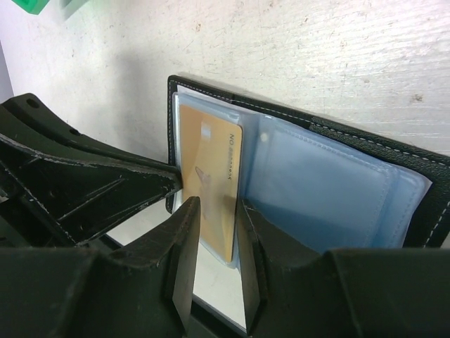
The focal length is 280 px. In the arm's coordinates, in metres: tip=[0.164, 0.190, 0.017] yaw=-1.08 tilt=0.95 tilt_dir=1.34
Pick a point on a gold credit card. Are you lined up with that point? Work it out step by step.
Gold credit card: at (209, 139)
Spot straight below the gripper: (223, 200)
Error right in the image: about -0.008 m
Error up in the image: about 0.034 m
Image right, in the arm's axes = (cos(yaw), sin(yaw)) = (cos(-1.08), sin(-1.08)) = (0.471, -0.882)
Image up, in the arm's axes = (-sin(yaw), cos(yaw)) = (0.882, 0.471)
Move = error right * image right + error up * image up = -0.008 * (0.471, -0.882) + 0.034 * (0.882, 0.471) = (0.026, 0.023) m
Goal = tip + move = (0.164, 0.190) + (0.026, 0.023) = (0.190, 0.213) m
Length of the move = sqrt(0.026^2 + 0.023^2) = 0.035 m
Lined up (within 0.02 m)? 0.035 >= 0.02, so no
